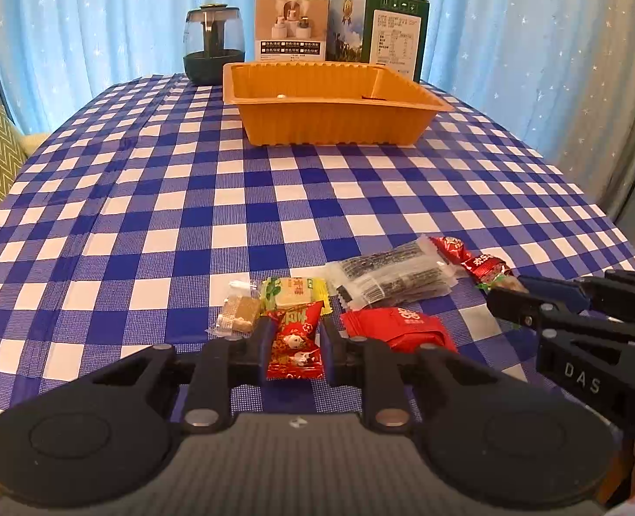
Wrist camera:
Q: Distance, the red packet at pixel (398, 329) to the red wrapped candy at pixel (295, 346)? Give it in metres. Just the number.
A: 0.064
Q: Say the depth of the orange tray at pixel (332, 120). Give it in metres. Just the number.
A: 0.340
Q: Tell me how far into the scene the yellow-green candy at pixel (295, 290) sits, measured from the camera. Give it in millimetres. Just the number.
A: 204
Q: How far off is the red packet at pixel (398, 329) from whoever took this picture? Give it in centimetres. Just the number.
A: 17.2
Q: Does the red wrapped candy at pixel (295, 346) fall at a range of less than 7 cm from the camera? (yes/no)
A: No
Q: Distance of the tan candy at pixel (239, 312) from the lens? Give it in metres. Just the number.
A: 0.189
